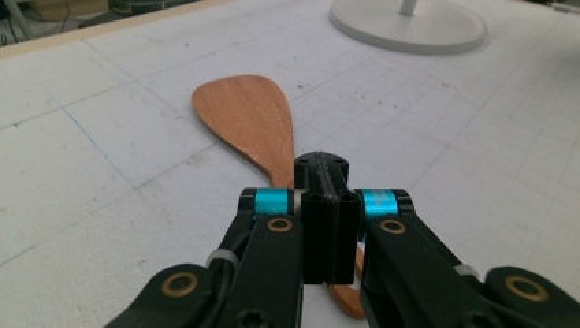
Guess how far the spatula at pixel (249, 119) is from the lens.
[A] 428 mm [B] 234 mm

[B] 234 mm

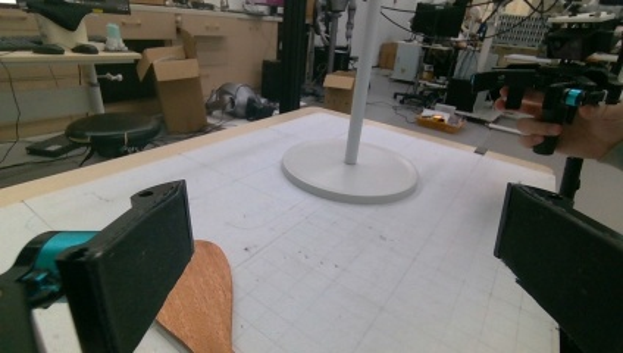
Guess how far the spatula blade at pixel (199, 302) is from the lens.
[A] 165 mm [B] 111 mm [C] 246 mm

[C] 246 mm

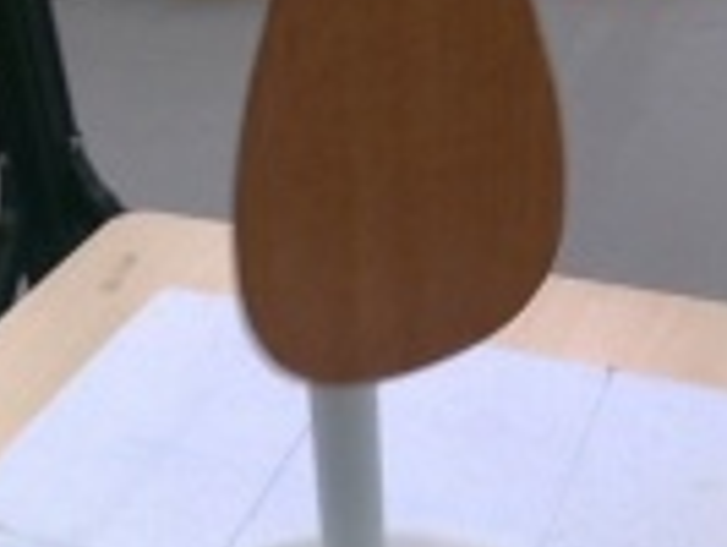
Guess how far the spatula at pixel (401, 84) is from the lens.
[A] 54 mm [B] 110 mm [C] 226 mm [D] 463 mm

[C] 226 mm

